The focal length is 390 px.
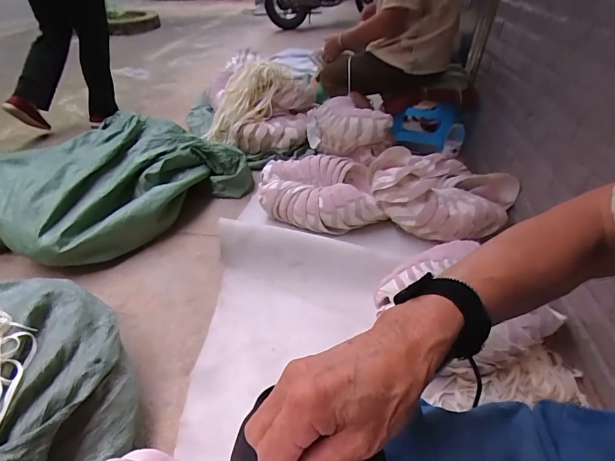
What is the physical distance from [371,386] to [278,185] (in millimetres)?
1083

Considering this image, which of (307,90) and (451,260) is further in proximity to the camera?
(307,90)

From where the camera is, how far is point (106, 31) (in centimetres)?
202.7

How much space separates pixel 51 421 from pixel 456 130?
1.51 meters

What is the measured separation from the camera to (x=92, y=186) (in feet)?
3.75

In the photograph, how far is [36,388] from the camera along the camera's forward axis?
58.5cm

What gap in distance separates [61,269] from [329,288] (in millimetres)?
756

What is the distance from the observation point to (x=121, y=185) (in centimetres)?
123.7

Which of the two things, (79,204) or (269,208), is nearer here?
(79,204)

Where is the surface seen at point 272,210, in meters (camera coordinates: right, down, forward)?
(-0.114, -0.066, 1.263)

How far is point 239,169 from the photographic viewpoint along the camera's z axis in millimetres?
1478

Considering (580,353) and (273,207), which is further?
(273,207)

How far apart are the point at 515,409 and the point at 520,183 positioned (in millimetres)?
1061

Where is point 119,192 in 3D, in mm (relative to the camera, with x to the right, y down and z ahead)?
(-598, -121, 1220)

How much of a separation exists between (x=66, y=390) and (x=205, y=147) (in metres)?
1.00

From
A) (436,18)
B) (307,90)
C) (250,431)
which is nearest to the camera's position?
(250,431)

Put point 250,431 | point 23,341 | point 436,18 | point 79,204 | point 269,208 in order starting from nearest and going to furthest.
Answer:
point 250,431 < point 23,341 < point 79,204 < point 269,208 < point 436,18

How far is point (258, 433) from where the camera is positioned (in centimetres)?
23.2

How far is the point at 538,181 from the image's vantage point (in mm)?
1205

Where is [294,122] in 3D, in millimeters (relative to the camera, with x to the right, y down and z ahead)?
(-63, -497, 1778)

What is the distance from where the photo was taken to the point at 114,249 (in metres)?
1.12

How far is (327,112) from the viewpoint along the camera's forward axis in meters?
1.50
